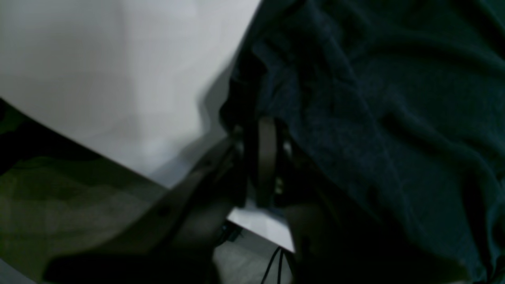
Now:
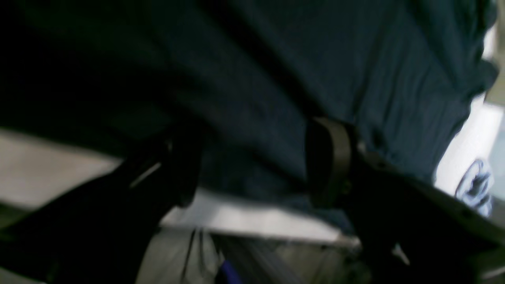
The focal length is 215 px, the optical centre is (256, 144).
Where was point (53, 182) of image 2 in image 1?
[255, 213]
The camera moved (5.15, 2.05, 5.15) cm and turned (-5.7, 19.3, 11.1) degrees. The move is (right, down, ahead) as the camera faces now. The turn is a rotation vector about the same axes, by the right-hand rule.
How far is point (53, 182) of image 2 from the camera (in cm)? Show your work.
Match in image 1: (255, 213)
Lens distortion: small
Without the rotation = (255, 213) rotated by (5.7, -19.3, -11.1) degrees = (193, 199)
Disparity in x = 193 − 53 = 140 px
Pixels from centre = 193 − 256 = -63 px
Depth = (focal length × move right − pixels from centre × move ahead) / disparity = (215 × 5.15 − (-63) × 5.15) / 140 = (1107.25 − (-324.45)) / 140 = 1431.7 / 140 = 10.2 cm
